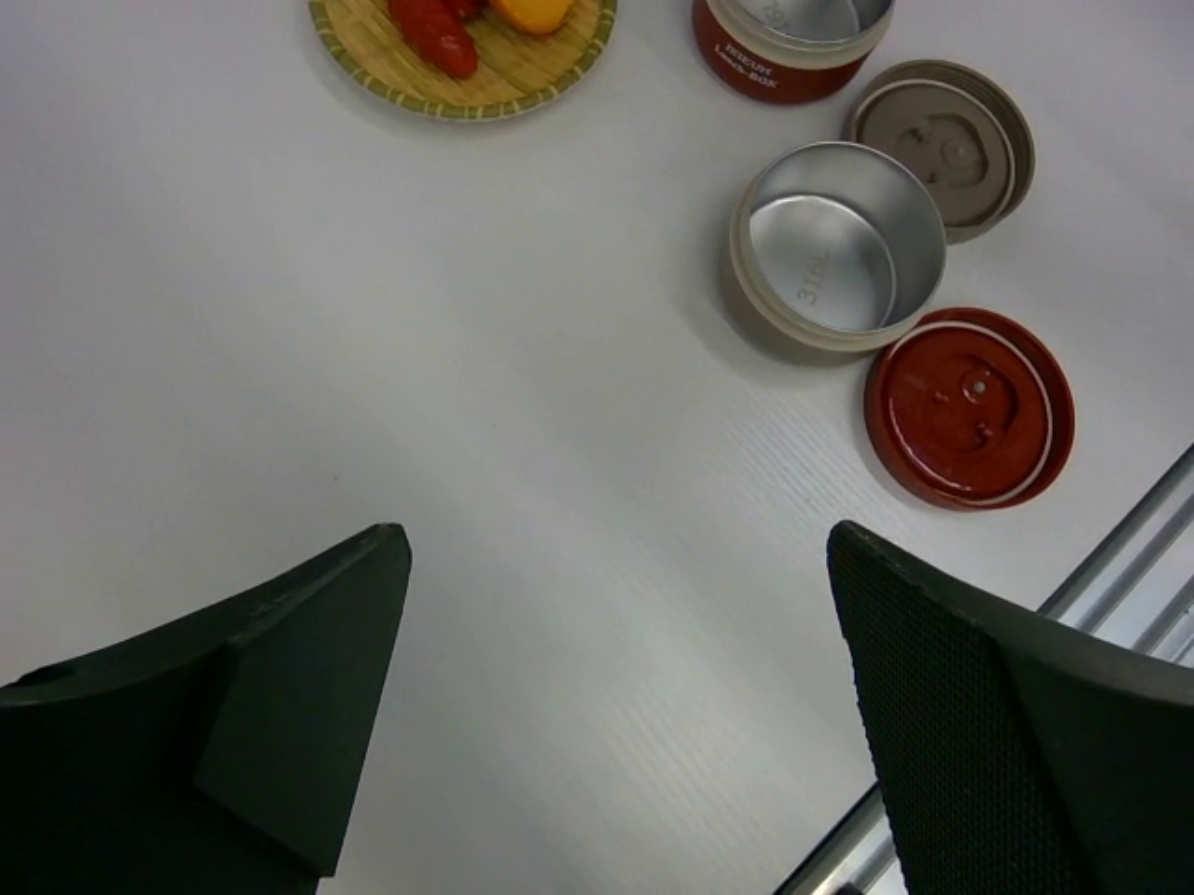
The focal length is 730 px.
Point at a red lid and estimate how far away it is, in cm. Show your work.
Location: (967, 396)
Opposite edges: (866, 408), (1073, 408)
Size in the image = 1073 - 866 = 207 px
Physical size ≈ 12.0 cm
Depth = focal length * physical size / size in the image = 730 * 12.0 / 207 = 42.3 cm
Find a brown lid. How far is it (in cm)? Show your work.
Location: (935, 116)
Opposite edges: (884, 73), (1015, 206)
Size in the image = sqrt((1015 - 884)^2 + (206 - 73)^2) = 187 px
Physical size ≈ 11.5 cm
Depth = focal length * physical size / size in the image = 730 * 11.5 / 187 = 44.9 cm
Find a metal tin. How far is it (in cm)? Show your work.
Location: (780, 51)
Opposite edges: (702, 52), (870, 52)
Size in the image = 870 - 702 = 168 px
Physical size ≈ 9.7 cm
Depth = focal length * physical size / size in the image = 730 * 9.7 / 168 = 42.1 cm
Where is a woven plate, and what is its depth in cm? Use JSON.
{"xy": [525, 73], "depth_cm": 42.0}
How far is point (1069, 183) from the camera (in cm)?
45.9
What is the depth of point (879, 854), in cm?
36.2
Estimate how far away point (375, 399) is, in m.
0.385
